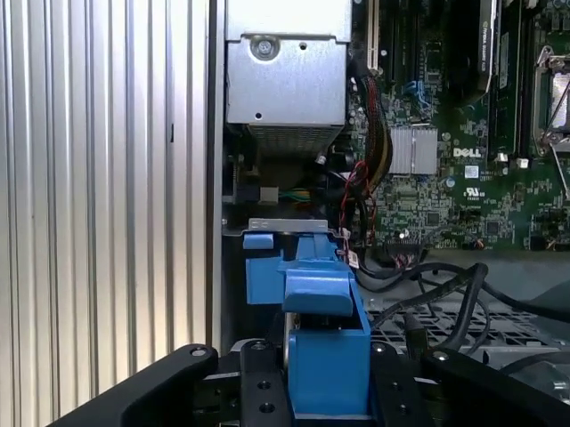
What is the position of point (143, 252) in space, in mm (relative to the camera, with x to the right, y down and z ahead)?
(-141, 34, 354)

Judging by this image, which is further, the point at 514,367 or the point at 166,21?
the point at 166,21

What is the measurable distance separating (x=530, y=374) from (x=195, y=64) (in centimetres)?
37.8

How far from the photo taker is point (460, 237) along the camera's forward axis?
1.095 feet

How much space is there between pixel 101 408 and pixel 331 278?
0.067m

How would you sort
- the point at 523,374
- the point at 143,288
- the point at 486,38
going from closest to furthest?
the point at 523,374
the point at 486,38
the point at 143,288

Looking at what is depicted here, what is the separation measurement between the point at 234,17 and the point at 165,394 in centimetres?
17.4

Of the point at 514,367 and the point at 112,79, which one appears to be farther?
the point at 112,79

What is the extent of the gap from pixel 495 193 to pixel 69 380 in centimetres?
45.8

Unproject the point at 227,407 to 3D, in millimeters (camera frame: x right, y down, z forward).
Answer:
(-17, 56, 104)

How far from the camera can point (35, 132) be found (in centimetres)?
34.4

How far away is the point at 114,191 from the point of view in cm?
35.1

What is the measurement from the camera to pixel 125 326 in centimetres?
35.3

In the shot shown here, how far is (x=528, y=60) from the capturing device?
0.321 metres

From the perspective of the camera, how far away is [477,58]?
26.0 centimetres

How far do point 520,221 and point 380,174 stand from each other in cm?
17.1

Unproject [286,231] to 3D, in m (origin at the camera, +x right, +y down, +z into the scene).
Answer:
(0.001, 0.007, 0.196)

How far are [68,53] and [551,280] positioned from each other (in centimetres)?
53.1

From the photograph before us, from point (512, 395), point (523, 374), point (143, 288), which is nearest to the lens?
point (512, 395)

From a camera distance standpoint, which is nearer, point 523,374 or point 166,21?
point 523,374

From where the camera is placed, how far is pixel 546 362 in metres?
0.214

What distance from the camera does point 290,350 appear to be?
0.331 feet

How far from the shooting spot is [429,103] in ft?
1.071
